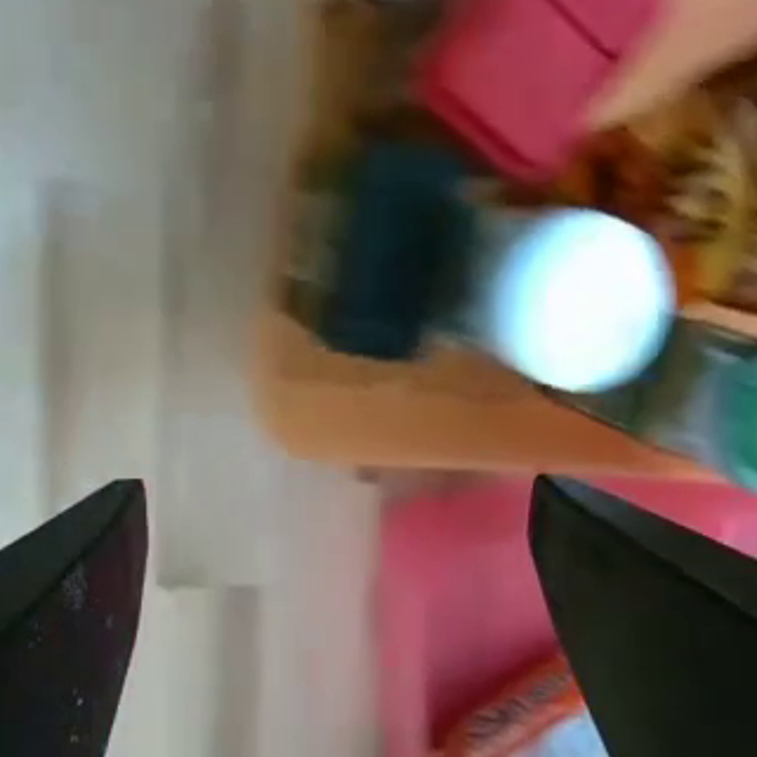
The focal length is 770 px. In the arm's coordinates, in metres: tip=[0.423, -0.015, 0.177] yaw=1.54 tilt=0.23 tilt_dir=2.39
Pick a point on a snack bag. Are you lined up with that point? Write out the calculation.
Snack bag: at (519, 755)
Going straight down, the gripper lands at: (237, 344)
Offset right in the image: about 0.111 m
Offset up in the image: about -0.165 m
Image right, in the arm's axes = (cos(yaw), sin(yaw)) = (cos(1.54), sin(1.54)) = (0.031, 1.000)
Image up, in the arm's axes = (-sin(yaw), cos(yaw)) = (-1.000, 0.031)
Move = offset right * image right + offset up * image up = 0.111 * (0.031, 1.000) + (-0.165) * (-1.000, 0.031) = (0.168, 0.106) m
New position = tip + move = (0.423, -0.015) + (0.168, 0.106) = (0.591, 0.091) m
Distance to move = sqrt(0.168^2 + 0.106^2) = 0.199 m
Lined up (within 0.02 m)? 0.199 >= 0.02, so no
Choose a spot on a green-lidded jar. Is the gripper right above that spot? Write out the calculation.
Green-lidded jar: at (741, 402)
Going straight down, the gripper lands at: (237, 344)
Offset right in the image: about 0.128 m
Offset up in the image: about -0.003 m
Image right, in the arm's axes = (cos(yaw), sin(yaw)) = (cos(1.54), sin(1.54)) = (0.031, 1.000)
Image up, in the arm's axes = (-sin(yaw), cos(yaw)) = (-1.000, 0.031)
Move = offset right * image right + offset up * image up = 0.128 * (0.031, 1.000) + (-0.003) * (-1.000, 0.031) = (0.007, 0.128) m
New position = tip + move = (0.423, -0.015) + (0.007, 0.128) = (0.430, 0.113) m
Distance to move = sqrt(0.007^2 + 0.128^2) = 0.128 m
Lined up (within 0.02 m)? 0.128 >= 0.02, so no
